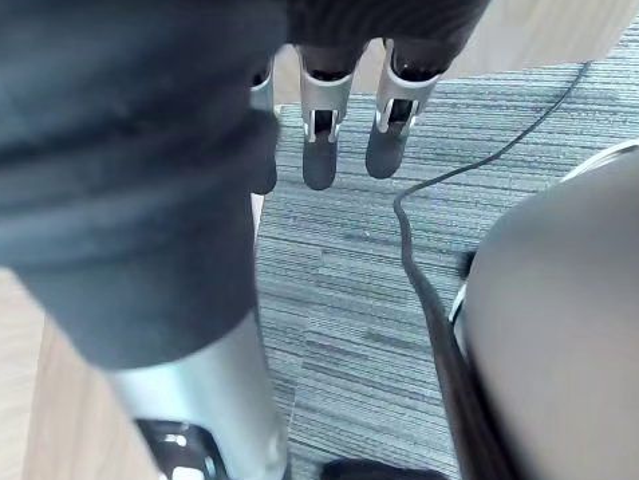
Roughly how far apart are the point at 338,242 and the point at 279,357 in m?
0.21

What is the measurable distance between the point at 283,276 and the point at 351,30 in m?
0.61

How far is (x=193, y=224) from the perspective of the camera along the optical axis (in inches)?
1.90

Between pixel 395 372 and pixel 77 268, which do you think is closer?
pixel 77 268

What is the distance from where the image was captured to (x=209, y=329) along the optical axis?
0.05 m

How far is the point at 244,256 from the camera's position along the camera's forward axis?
0.06 m

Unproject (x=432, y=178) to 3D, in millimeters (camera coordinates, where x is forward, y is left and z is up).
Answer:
(624, -160, 86)

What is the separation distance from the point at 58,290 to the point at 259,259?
637 millimetres

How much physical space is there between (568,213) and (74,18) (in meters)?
0.07

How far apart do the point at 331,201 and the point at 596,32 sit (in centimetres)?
35.9

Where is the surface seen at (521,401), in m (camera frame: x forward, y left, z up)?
(0.067, -0.032, -0.026)

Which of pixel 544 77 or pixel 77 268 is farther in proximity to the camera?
pixel 544 77

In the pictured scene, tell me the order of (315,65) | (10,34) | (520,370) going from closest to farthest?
(10,34), (520,370), (315,65)

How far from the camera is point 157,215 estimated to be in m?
0.04

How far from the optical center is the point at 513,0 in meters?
0.43

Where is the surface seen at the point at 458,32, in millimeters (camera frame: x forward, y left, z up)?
(73, -22, 34)

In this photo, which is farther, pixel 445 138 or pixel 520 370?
pixel 445 138

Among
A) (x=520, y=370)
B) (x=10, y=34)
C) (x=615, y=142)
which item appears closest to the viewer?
(x=10, y=34)

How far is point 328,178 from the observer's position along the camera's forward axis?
7.26 inches

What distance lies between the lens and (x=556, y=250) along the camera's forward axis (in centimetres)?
7.0

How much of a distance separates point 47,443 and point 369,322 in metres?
0.61

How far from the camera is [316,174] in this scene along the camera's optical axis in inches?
7.14

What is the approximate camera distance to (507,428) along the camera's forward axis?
68mm
